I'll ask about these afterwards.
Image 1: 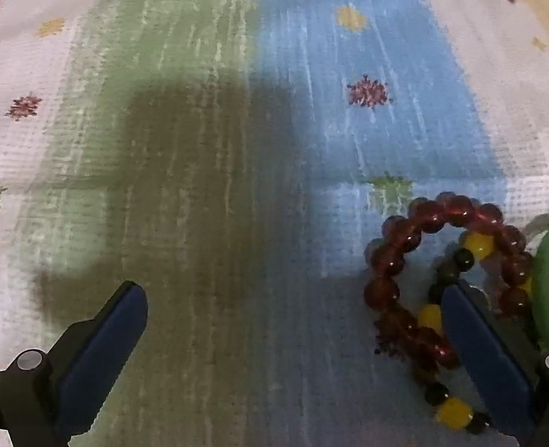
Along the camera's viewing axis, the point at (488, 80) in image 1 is 0.174m out.
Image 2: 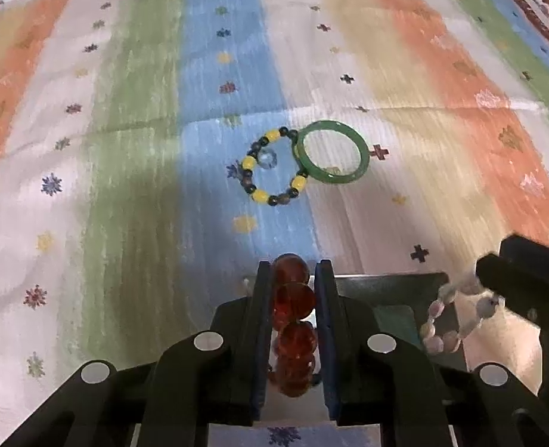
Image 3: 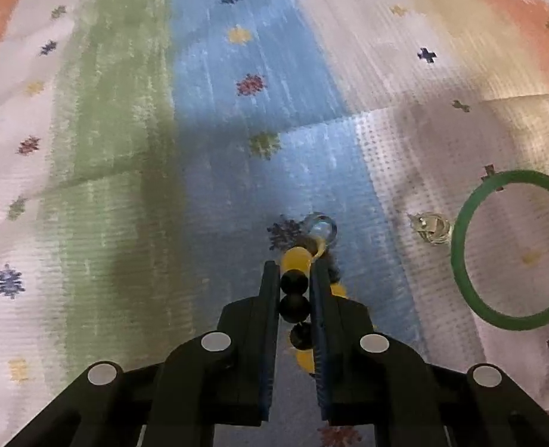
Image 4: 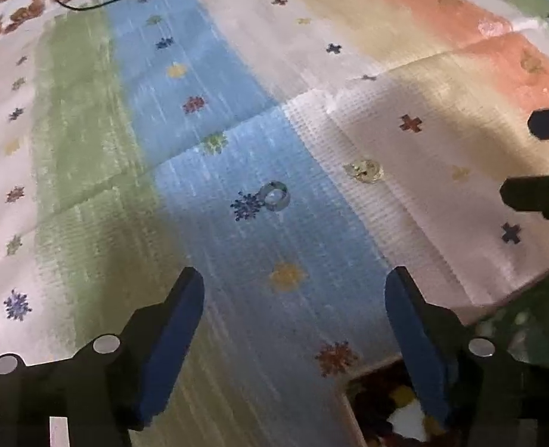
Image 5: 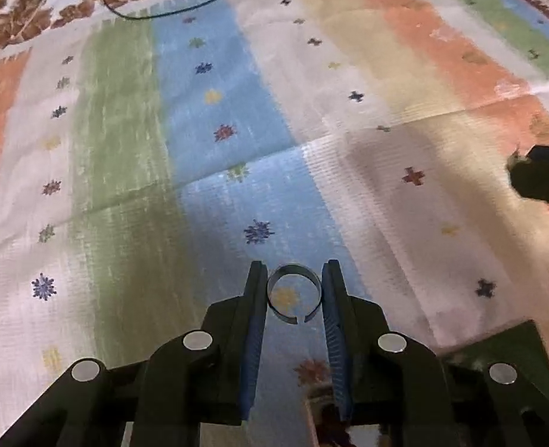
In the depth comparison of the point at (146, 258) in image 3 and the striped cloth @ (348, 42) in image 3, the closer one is the point at (146, 258) in image 3.
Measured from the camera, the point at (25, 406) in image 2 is 0.216m away.
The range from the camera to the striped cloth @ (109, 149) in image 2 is 0.345m.
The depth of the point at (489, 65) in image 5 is 0.388m.
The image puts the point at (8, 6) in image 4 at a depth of 0.465m.
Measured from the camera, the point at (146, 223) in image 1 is 0.144m away.
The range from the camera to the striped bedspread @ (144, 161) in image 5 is 0.334m.
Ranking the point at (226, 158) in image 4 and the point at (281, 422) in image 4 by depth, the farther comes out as the point at (226, 158) in image 4.
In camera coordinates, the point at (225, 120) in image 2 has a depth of 0.372m.
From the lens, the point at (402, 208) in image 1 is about 0.148m away.
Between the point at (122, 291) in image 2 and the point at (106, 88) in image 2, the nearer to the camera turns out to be the point at (122, 291) in image 2.
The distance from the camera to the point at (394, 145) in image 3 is 0.224m.
